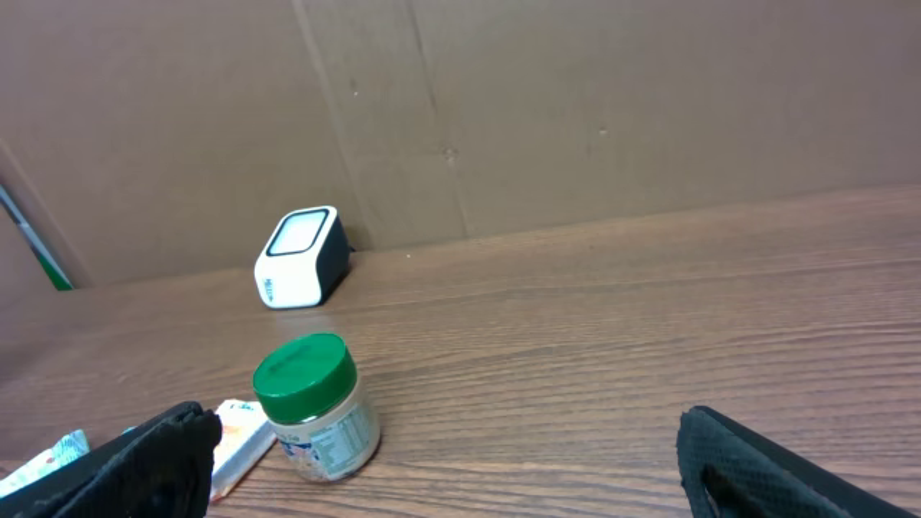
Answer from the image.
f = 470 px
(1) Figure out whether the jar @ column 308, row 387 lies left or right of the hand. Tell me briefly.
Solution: The answer is left.
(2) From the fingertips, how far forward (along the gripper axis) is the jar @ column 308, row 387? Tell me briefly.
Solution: 15.9cm or so.
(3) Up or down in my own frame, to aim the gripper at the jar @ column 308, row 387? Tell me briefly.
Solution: It's down.
